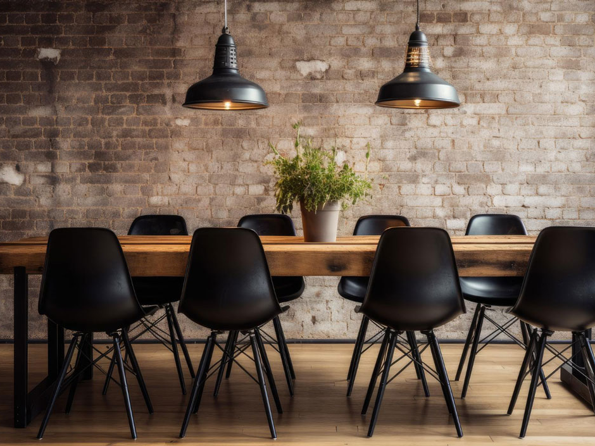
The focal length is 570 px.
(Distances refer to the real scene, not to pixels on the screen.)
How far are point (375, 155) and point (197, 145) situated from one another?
141 centimetres

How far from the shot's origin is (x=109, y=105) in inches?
180

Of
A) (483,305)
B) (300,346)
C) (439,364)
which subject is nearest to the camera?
(439,364)

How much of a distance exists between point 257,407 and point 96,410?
2.78ft

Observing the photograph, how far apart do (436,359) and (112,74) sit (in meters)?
3.32

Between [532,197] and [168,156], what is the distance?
289 centimetres

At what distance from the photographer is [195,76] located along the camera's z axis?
4.55m

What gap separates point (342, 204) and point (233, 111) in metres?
1.73

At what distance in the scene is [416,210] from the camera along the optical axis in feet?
14.8

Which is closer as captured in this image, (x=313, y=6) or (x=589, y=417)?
(x=589, y=417)

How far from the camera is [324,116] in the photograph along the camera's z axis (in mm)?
4519

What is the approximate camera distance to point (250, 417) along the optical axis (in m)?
2.95

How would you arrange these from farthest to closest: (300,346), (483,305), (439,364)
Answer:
(300,346) → (483,305) → (439,364)

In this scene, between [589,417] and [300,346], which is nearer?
[589,417]

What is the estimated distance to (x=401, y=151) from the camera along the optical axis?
4509 millimetres

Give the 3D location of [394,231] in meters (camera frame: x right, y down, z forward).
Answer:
(0.44, 0.04, 2.61)

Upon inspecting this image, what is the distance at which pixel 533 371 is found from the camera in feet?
9.07

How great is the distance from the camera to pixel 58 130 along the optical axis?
15.0ft

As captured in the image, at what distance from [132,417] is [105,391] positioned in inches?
27.5

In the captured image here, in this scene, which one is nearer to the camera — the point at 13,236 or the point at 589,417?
the point at 589,417

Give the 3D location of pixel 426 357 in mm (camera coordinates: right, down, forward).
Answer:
(912, 949, 4041)

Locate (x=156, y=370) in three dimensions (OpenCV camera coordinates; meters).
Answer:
(-0.93, 0.97, 3.81)

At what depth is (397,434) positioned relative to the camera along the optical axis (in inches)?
107
